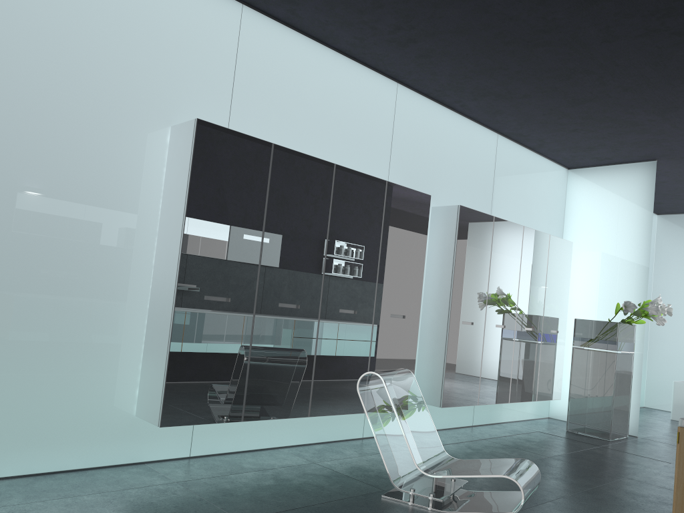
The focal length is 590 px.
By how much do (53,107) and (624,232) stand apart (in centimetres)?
738

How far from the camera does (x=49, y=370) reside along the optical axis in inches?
158

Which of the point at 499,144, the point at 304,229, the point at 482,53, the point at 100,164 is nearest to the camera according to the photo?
the point at 100,164

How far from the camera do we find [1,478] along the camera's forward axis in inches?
150

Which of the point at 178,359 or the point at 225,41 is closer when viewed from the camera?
the point at 178,359

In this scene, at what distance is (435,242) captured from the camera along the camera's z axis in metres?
6.69

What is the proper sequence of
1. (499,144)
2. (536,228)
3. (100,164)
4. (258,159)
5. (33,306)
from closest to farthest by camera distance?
(33,306), (100,164), (258,159), (499,144), (536,228)

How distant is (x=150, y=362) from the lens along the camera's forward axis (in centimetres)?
435

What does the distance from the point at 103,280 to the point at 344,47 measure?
10.3 feet

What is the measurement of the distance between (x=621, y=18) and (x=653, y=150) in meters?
3.72

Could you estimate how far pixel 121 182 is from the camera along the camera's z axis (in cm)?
431

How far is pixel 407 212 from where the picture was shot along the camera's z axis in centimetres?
590

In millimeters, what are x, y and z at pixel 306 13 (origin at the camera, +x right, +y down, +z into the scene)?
(-306, -2189, 5070)

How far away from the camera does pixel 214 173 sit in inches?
173

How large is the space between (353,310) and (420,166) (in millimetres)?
2109

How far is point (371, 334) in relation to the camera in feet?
18.3

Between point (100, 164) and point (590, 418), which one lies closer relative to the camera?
point (100, 164)

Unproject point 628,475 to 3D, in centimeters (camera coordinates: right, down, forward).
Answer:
(276, 198, 570)

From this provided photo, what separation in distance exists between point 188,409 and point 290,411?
3.13 ft

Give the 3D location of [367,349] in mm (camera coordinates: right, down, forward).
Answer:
(235, 746, 5547)

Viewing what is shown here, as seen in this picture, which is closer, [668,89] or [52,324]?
[52,324]

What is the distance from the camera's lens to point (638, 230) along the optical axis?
8217 mm

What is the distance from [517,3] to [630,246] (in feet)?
16.1
